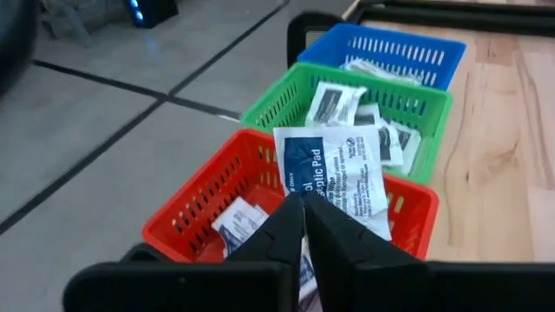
Query: Tell me whether the spot at pixel (171,48) is closer to the camera than the red bin at (238,220). Answer yes or no.
Result: no
Query: Estimate depth: the spot at pixel (173,113). In cm, please. Leave out the unit.
Result: 189.2
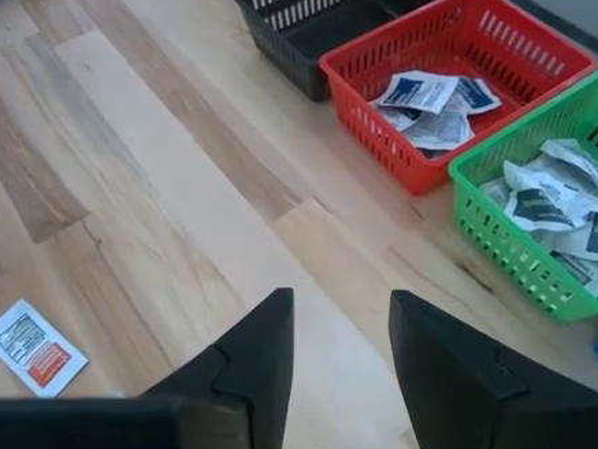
Query: Tell me whether the red-printed packet at (33,347) is closer to the camera than the spot at pixel (404,303). Answer yes or no.
Result: no
Query: Estimate depth: the spot at pixel (17,60). In cm, please. Leave out the unit.
Result: 39.0
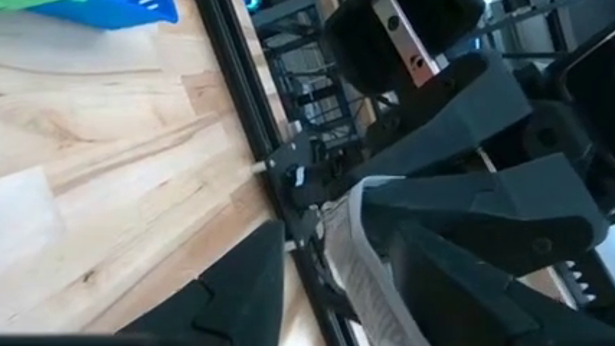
Query: Tell me whether the spot at pixel (288,188) is closer to the camera than the packet at (382,303). Answer yes or no.
Result: no
Query: Estimate depth: the spot at pixel (182,91). In cm, please. Leave out the unit.
Result: 46.0
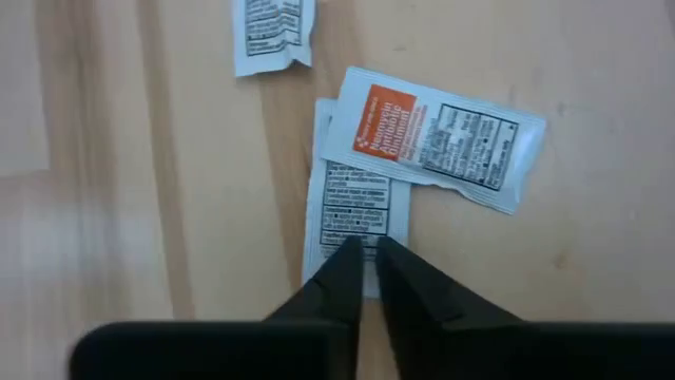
Query: Estimate depth: the orange-labelled packet at (441,134). In cm, please. Leave out the unit.
Result: 8.6
